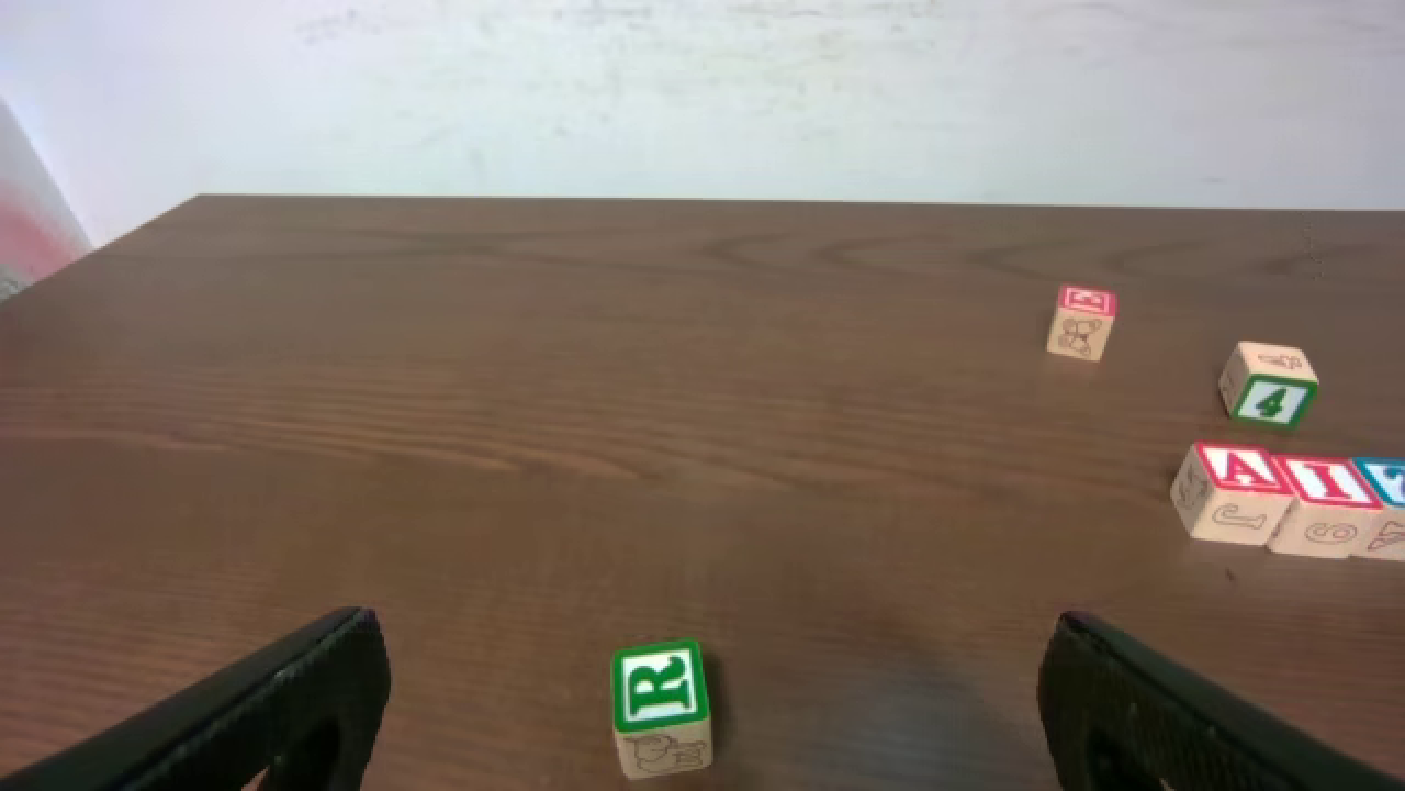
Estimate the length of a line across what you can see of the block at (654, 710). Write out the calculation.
Physical size ≈ 2.9 cm
Edges: (614, 717), (707, 702)
Apparent size = sqrt((707 - 614)^2 + (717 - 702)^2) = 94 px
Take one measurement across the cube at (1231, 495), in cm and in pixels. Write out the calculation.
Physical size ≈ 4.1 cm
Edges: (1227, 542), (1236, 446)
Apparent size = sqrt((1236 - 1227)^2 + (542 - 446)^2) = 96 px
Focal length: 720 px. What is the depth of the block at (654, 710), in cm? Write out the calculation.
Depth = focal length * physical size / apparent size = 720 * 2.9 / 94 = 22.2 cm
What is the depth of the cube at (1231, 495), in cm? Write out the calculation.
Depth = focal length * physical size / apparent size = 720 * 4.1 / 96 = 30.7 cm
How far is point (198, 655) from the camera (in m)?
0.278
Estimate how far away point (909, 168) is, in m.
0.617
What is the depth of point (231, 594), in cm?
30.2
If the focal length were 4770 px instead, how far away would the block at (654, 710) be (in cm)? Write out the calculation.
Depth = focal length * physical size / apparent size = 4770 * 2.9 / 94 = 147.2 cm
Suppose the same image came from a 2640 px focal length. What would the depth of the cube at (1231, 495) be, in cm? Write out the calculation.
Depth = focal length * physical size / apparent size = 2640 * 4.1 / 96 = 112.7 cm
